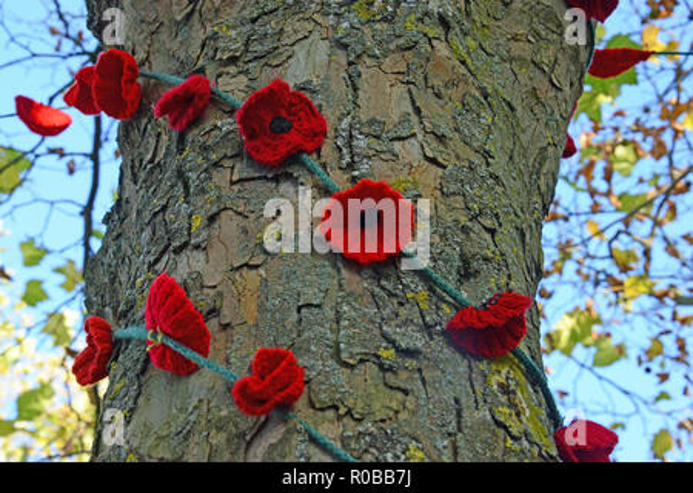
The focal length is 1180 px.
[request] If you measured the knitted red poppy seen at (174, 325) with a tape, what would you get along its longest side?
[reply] 0.3 feet.
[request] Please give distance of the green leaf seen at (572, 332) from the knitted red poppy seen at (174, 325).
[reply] It's about 6.3 feet.
